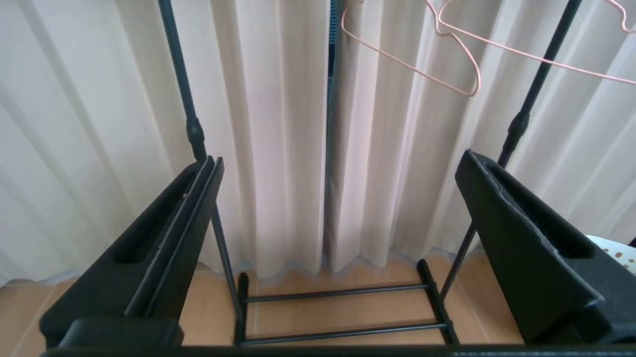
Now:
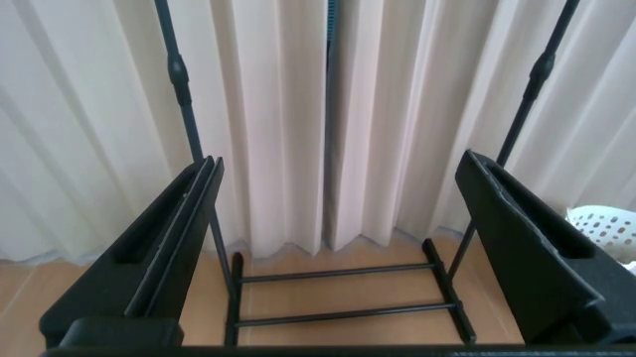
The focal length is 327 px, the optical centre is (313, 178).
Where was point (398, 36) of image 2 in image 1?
[393, 87]
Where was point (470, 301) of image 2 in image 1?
[460, 321]
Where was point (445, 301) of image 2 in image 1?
[437, 321]
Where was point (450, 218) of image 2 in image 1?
[443, 240]
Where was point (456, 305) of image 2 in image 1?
[447, 325]
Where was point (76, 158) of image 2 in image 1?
[96, 192]
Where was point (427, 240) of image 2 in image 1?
[422, 261]
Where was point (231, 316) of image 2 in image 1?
[237, 335]
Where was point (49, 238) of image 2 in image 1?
[68, 260]
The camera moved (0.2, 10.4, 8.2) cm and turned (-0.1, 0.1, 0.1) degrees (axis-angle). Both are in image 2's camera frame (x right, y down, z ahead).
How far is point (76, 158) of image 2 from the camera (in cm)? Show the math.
In image 1: (96, 192)
Lens distortion: small
Without the rotation = (96, 192) rotated by (0.1, -0.1, -0.1) degrees = (95, 192)
Parallax in y = 192 - 158 = 34 px
Pixels from centre = 192 - 178 = 14 px
Depth = (focal length * move down - pixels from centre * move ahead) / parallax = (327 * 10.4 - 14 * 8.2) / 34 = (3400.8 - 114.8) / 34 = 3286 / 34 = 96.6 cm
